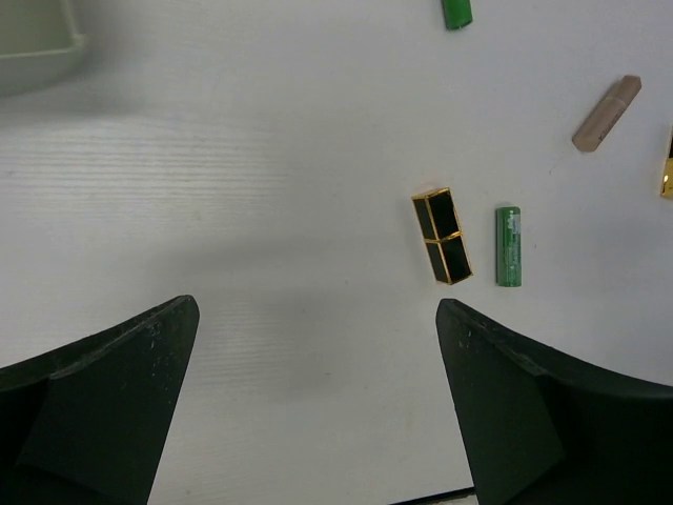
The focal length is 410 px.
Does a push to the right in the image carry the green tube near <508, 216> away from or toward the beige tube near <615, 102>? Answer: Toward.
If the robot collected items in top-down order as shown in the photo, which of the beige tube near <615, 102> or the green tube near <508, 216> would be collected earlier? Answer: The beige tube.
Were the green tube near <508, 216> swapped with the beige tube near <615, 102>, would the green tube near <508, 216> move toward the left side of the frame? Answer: No.
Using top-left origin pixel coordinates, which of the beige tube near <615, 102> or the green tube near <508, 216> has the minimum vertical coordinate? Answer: The beige tube.
